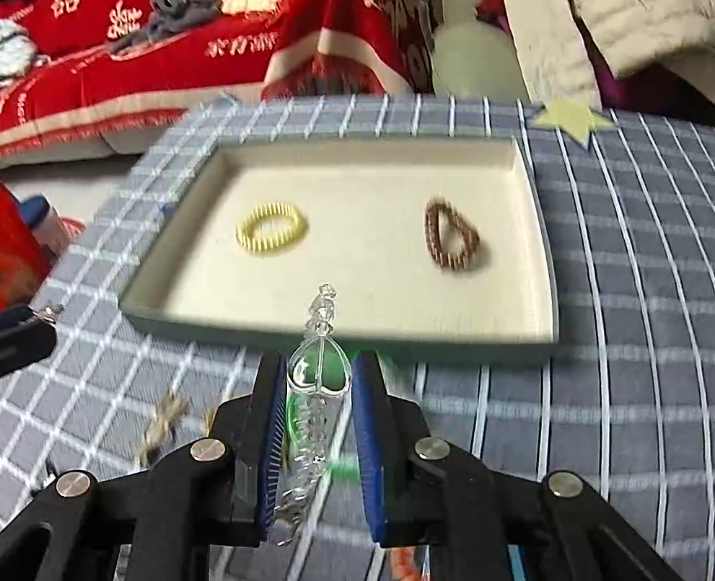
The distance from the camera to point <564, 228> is 33.1 cm.
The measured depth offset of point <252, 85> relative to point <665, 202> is 67.6 cm.
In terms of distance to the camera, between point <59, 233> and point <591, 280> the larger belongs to point <59, 233>.
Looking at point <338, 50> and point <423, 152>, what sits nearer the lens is point <423, 152>.
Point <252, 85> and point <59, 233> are 63.4 cm apart.
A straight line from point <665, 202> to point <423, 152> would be 24.0 cm long.
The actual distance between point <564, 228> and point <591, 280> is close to 5.6 cm.
